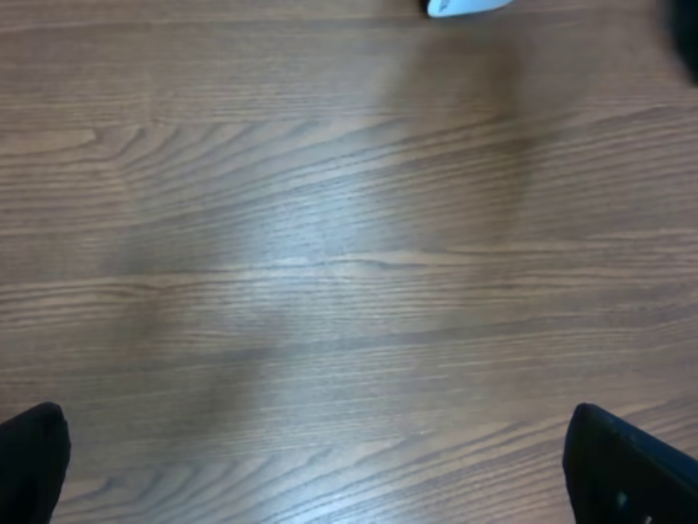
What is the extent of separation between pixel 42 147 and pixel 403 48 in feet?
1.052

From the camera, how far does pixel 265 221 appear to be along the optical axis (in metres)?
0.399

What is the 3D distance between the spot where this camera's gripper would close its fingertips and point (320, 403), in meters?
0.322

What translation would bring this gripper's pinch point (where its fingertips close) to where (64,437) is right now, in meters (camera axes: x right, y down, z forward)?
(-0.049, 0.002, -0.004)

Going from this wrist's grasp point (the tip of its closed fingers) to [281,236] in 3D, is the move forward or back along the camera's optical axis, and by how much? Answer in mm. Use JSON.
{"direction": "forward", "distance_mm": 307}

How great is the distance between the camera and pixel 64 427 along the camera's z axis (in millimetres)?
92

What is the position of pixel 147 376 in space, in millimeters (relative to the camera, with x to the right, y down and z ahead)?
(-166, 94, 374)

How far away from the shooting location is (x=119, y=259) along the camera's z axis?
37.2 cm

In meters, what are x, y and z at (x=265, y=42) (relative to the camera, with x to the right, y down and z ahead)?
(-0.073, -0.190, 0.404)

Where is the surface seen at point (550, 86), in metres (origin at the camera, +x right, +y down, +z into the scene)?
(0.189, -0.166, 0.462)

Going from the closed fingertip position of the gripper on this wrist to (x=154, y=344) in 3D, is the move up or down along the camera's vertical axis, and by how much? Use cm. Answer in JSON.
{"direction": "down", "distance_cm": 3.4}

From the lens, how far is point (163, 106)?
0.384 m

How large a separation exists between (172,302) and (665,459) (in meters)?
0.363

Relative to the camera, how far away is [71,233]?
0.364 metres

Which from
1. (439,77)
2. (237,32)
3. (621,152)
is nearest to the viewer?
(237,32)

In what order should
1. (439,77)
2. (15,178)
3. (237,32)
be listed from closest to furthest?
(15,178)
(237,32)
(439,77)

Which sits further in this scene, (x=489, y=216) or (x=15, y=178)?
(x=489, y=216)

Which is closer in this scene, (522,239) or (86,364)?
(86,364)

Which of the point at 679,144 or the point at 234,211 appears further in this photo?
the point at 679,144

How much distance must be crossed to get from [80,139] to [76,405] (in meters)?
0.217

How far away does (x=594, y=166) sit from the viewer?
1.539ft

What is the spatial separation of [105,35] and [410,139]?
0.900 ft

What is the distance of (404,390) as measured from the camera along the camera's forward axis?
0.421 meters

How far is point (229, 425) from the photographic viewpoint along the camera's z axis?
387mm

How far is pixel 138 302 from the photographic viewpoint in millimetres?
374

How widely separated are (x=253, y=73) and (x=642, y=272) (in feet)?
1.342

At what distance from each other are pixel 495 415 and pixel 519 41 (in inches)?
13.70
